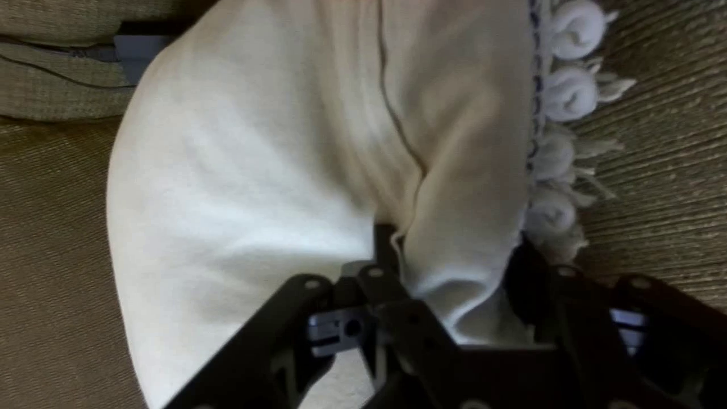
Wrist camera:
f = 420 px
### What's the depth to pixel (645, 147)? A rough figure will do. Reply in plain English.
It's roughly 17 cm from the lens.

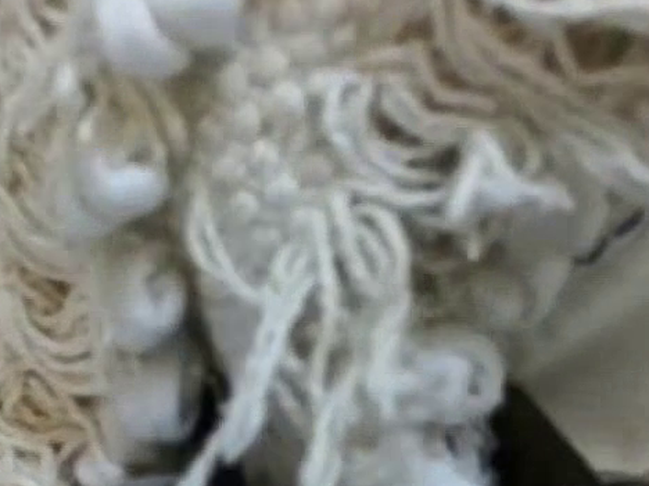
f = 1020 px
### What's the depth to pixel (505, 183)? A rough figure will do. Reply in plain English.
It's roughly 13 cm from the lens.

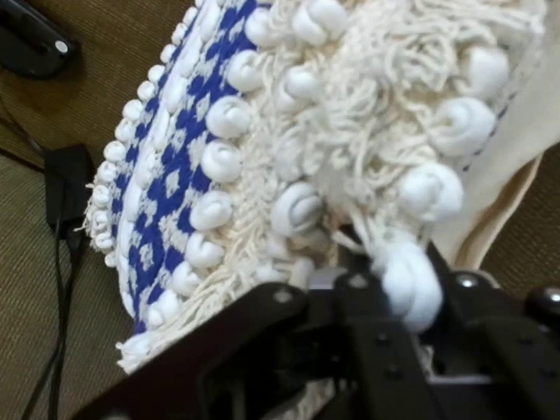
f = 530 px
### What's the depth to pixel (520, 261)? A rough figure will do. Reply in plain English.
It's roughly 33 cm from the lens.

